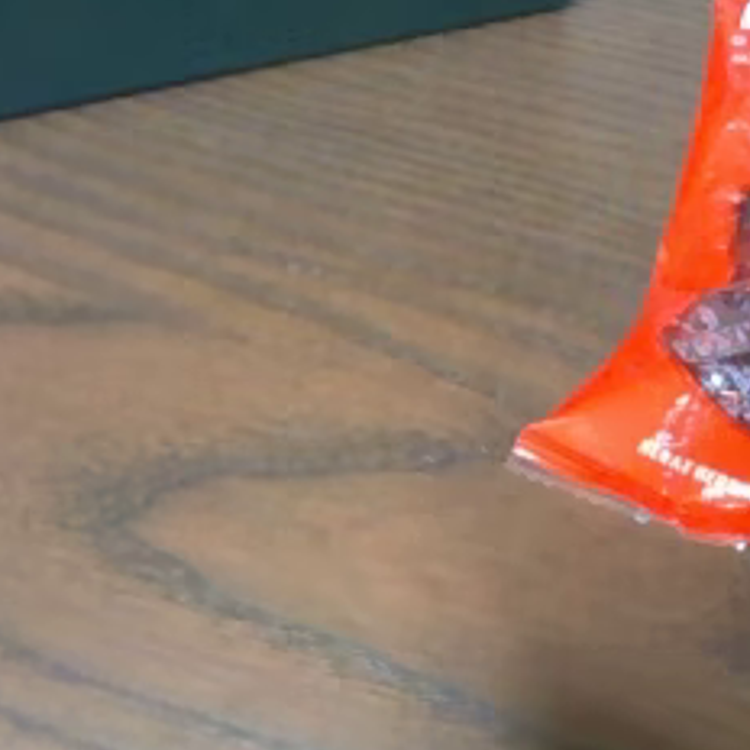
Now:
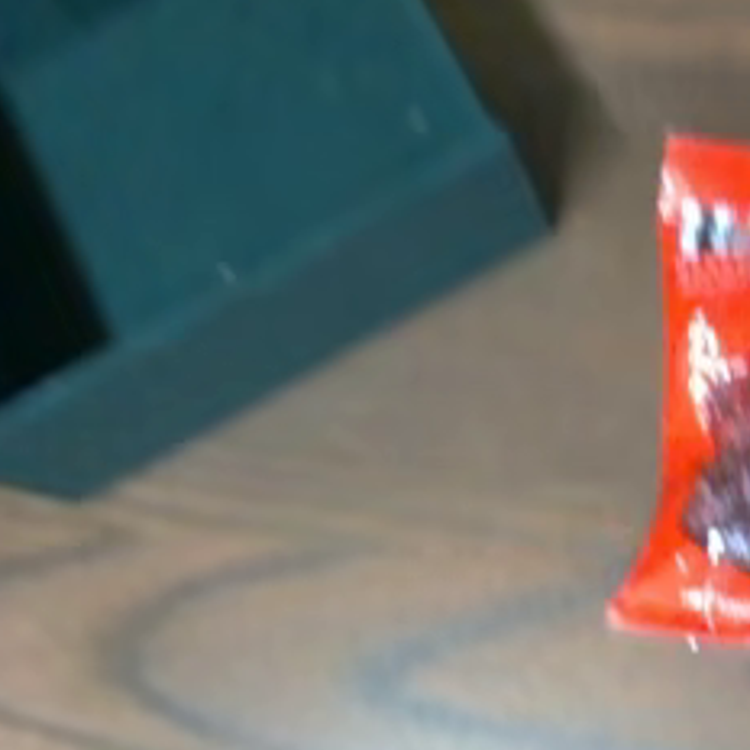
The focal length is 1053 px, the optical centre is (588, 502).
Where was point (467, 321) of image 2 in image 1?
[414, 75]
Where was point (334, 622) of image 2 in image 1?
[76, 410]
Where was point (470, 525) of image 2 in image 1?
[333, 323]
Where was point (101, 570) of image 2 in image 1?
out of view
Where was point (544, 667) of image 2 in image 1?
[383, 548]
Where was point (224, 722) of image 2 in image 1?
out of view
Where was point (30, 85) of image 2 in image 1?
out of view
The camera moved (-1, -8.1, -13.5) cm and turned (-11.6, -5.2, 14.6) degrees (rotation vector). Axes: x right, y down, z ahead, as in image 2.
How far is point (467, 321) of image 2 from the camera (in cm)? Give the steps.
Same point in image 1: (414, 75)
Lens distortion: small
Corrected for the turn = (414, 75) rotated by (11.6, 5.2, -14.6) degrees = (358, -134)
Parallax in y = -134 - 321 = -455 px
Pixels from centre = -134 - 502 = -636 px
Depth = (focal length × move down - pixels from centre × move ahead) / parallax = (1053 × (-8.1) - (-636) × (-13.5)) / (-455) = (-8529.3 - 8586) / (-455) = -17115.3 / (-455) = 37.6 cm
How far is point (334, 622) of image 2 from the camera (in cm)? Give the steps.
Same point in image 1: (76, 410)
Lens distortion: small
Corrected for the turn = (76, 410) rotated by (11.6, 5.2, -14.6) degrees = (144, 320)
Parallax in y = 320 - 622 = -302 px
Pixels from centre = 320 - 502 = -182 px
Depth = (focal length × move down - pixels from centre × move ahead) / parallax = (1053 × (-8.1) - (-182) × (-13.5)) / (-302) = (-8529.3 - 2457) / (-302) = -10986.3 / (-302) = 36.4 cm
